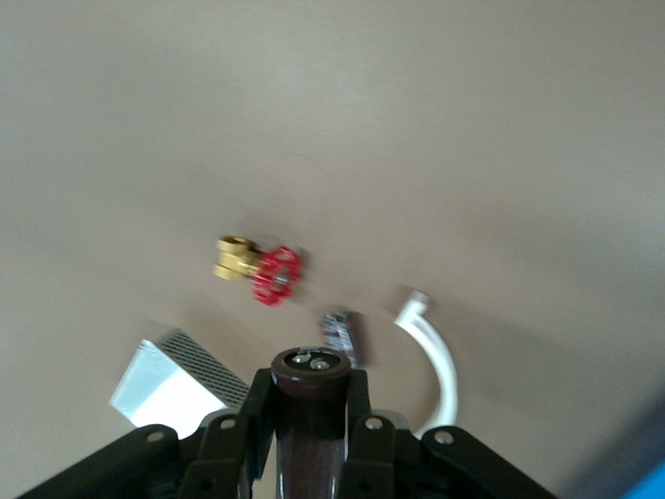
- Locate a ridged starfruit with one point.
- I can't tell, because I don't see any ridged starfruit.
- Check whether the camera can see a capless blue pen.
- no
- Find the distance between the surface at (73, 368) and the camera. Reply in plain English.
- The camera is 463 millimeters from the surface at (73, 368).
- How far away does the surface at (567, 106) sit from the point where this was shot? Reply in plain English.
- About 277 millimeters from the camera.
- Where in the image do you see the dark brown cylindrical capacitor, and how far from the camera (in mm)?
- (310, 411), 139 millimeters
- Give a pixel on a red valve, and its distance along the optical axis in mm.
- (271, 276), 323 millimeters
